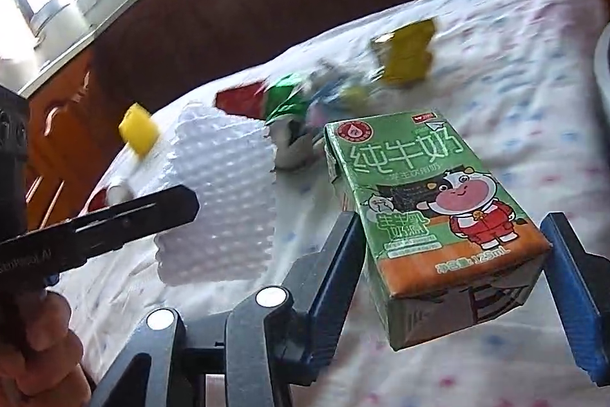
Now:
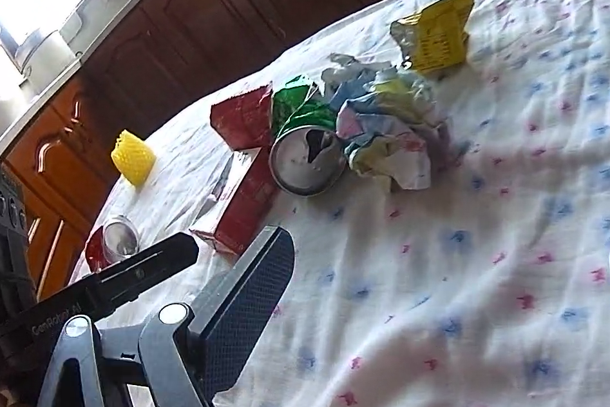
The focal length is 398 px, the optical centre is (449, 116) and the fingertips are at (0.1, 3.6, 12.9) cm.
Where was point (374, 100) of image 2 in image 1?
[337, 101]
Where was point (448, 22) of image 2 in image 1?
[416, 42]
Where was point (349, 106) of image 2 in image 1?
[319, 103]
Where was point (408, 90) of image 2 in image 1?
[367, 95]
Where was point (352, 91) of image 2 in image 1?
[328, 92]
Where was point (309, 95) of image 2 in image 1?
[294, 92]
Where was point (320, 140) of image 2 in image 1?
[299, 129]
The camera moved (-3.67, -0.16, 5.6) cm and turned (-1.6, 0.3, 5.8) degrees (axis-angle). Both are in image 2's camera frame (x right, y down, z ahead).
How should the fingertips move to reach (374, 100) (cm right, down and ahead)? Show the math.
In image 1: (337, 101)
Lens distortion: small
Corrected for the turn = (337, 101) rotated by (1.6, -0.3, -5.8) degrees = (333, 101)
Disparity in x = 333 - 374 = -41 px
Pixels from centre = 333 - 449 = -116 px
Depth = (focal length * move right - pixels from centre * move ahead) / disparity = (398 * (-3.67) - (-116) * 5.6) / (-41) = (-1460.66 - (-649.6)) / (-41) = -811.06 / (-41) = 19.8 cm
Right of the camera = (x - centre x) * depth / focal length = (374 - 449) * 19.8 / 398 = -3.7 cm
Down from the camera = (y - centre y) * depth / focal length = (100 - 116) * 19.8 / 398 = -0.8 cm
From the fingertips = (right, down, depth) - fingertips = (-3.7, -0.8, 19.8) - (0.1, 3.6, 12.9) = (-3.8, -4.4, 6.9) cm
Between the fingers? no
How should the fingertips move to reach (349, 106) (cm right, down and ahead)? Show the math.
In image 1: (319, 103)
Lens distortion: too large to triangulate
Depth: about 20.4 cm
Right of the camera: about -5.3 cm
Down from the camera: about -0.6 cm
From the fingertips = (right, down, depth) - fingertips = (-5.3, -0.6, 20.4) - (0.1, 3.6, 12.9) = (-5.4, -4.2, 7.5) cm
Between the fingers? no
